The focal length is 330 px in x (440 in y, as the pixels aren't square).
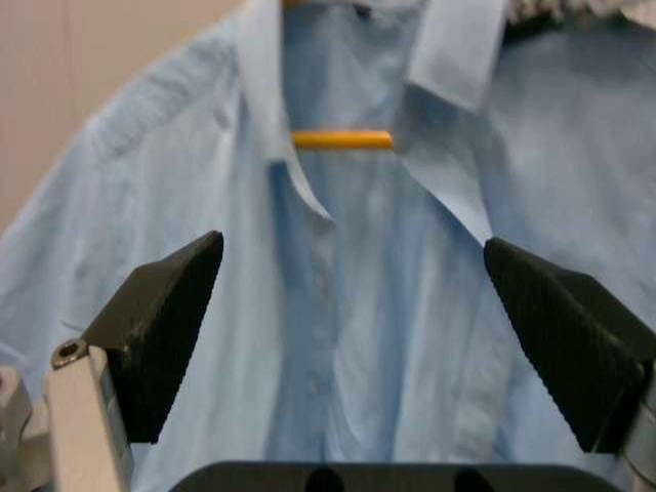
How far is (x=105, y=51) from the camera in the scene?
1.666 feet

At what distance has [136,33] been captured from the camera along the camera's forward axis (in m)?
0.536

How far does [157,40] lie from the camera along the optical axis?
1.823 ft
